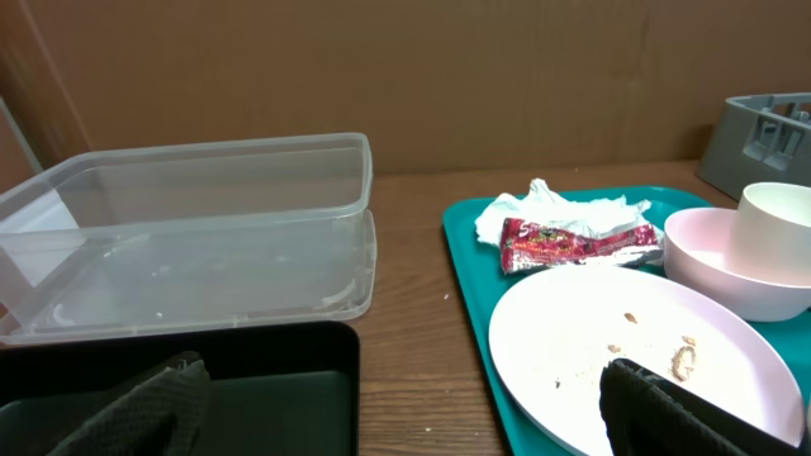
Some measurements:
The plate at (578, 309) closer than 200mm to the fingertips? -> No.
Say whether the arm needs to shift left or right to align with the pink bowl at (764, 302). -> Relative to my fingers, the pink bowl is on my right.
Can you see if the teal tray at (483, 283) is left of the fingertips? -> No.
How far into the scene is the black tray at (283, 369), counting from the camera? -> The depth of the black tray at (283, 369) is 301mm.
Left or right of the claw is the black tray at (283, 369)? -> The black tray at (283, 369) is positioned to the gripper's left.
